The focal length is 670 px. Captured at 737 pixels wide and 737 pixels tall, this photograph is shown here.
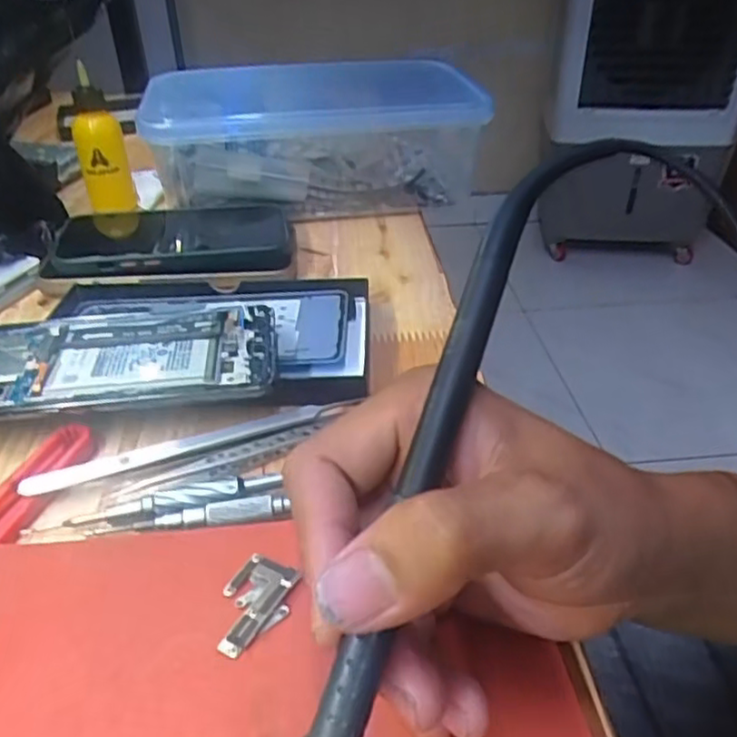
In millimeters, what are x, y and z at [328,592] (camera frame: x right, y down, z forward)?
(-9, 50, 148)

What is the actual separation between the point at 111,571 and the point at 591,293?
1.536m

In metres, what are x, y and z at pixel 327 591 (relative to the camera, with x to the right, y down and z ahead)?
(-0.009, 0.050, 0.149)

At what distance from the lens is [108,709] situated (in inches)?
7.91

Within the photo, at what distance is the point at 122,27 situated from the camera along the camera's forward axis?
0.795 metres

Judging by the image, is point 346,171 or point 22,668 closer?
point 22,668

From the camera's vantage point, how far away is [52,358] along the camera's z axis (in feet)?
1.039

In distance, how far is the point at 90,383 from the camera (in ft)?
0.987

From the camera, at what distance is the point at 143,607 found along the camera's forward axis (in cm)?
22.9

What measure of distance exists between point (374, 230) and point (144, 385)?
24.3cm

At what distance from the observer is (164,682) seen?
208mm

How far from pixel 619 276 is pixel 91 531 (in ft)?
5.245

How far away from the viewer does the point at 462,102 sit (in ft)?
1.511

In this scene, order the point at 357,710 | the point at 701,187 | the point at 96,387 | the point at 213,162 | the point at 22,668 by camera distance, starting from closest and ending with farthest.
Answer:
the point at 357,710, the point at 22,668, the point at 96,387, the point at 213,162, the point at 701,187

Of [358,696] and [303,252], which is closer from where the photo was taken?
[358,696]

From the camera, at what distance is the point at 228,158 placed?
1.467 ft

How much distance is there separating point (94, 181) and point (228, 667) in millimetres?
400

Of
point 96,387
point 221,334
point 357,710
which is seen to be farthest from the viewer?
point 221,334

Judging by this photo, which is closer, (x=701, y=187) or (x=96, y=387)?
(x=96, y=387)

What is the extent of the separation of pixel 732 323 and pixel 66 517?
163.8 centimetres

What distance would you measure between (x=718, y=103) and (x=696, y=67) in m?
0.145

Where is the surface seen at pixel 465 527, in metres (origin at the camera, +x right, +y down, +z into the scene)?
(0.021, 0.035, 0.145)

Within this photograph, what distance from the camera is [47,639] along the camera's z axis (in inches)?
8.64
